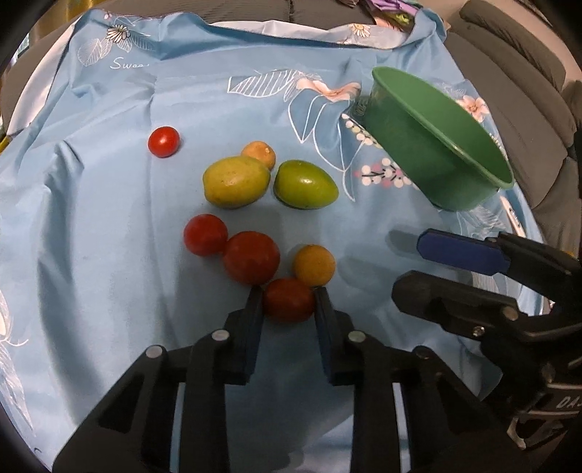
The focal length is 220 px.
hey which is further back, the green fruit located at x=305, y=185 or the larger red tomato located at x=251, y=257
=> green fruit
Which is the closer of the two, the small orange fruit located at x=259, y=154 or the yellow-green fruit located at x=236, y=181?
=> yellow-green fruit
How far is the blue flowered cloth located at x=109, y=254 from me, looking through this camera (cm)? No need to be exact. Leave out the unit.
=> 11
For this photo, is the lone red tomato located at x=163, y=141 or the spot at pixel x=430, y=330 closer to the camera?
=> spot at pixel x=430, y=330
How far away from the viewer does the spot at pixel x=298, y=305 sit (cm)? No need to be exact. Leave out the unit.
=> 11
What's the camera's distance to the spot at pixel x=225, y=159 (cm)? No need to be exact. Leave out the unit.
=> 13
